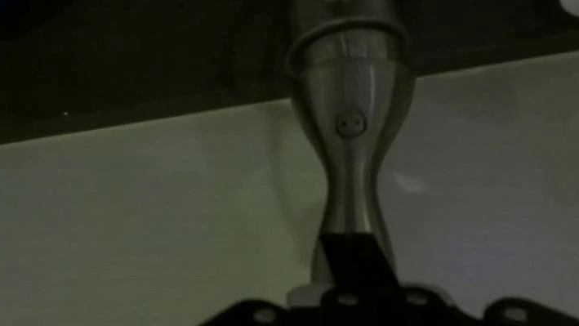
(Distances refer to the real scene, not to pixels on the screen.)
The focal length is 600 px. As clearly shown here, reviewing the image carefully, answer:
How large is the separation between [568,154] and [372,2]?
0.518ft

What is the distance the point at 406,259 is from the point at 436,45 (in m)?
0.117

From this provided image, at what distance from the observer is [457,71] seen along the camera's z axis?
351mm

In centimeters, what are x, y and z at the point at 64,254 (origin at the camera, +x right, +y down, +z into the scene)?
(-13.4, 5.4, 34.3)

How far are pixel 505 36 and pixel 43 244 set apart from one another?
28.6cm

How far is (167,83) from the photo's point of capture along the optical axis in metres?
0.361

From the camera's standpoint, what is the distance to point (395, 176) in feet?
1.098

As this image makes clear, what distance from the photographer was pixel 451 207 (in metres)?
0.325

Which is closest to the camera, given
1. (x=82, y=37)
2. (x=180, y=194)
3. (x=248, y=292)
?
(x=248, y=292)

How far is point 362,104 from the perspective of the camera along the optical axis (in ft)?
0.722

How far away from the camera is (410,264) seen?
1.039 ft

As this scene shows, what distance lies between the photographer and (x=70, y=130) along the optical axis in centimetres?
37.0

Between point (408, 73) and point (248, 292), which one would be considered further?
point (248, 292)

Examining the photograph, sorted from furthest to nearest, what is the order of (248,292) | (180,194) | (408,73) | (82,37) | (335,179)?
(82,37) > (180,194) > (248,292) > (408,73) > (335,179)

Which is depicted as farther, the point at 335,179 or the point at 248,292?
the point at 248,292

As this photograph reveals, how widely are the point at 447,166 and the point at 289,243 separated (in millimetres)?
95

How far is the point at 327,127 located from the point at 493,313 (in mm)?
109

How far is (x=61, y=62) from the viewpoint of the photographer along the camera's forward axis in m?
0.371

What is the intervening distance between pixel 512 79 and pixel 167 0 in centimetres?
20.6

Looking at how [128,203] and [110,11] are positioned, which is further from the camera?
[110,11]

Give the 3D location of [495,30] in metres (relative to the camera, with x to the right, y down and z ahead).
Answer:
(0.108, -0.070, 0.335)

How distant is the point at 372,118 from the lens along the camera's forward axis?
0.220m

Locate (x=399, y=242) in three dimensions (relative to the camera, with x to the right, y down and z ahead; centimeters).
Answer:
(5.8, 4.3, 32.2)
